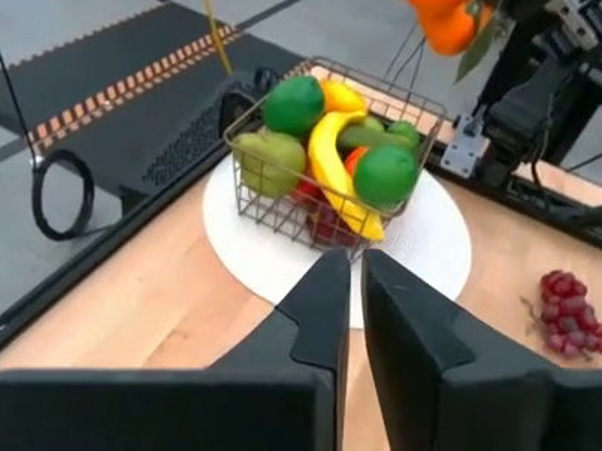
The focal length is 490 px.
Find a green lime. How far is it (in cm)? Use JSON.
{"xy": [295, 102], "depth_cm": 58.7}
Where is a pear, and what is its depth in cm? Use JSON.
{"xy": [271, 176], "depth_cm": 56.4}
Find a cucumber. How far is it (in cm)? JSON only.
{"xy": [357, 136], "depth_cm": 64.0}
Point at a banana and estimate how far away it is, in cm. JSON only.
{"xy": [330, 173], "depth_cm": 56.5}
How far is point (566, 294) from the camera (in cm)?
58.7
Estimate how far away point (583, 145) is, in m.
2.753
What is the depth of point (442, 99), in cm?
279.7
